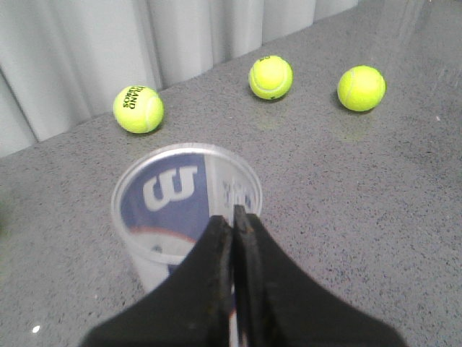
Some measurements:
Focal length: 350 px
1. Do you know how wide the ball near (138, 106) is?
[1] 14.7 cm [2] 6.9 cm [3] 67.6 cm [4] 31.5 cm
[2] 6.9 cm
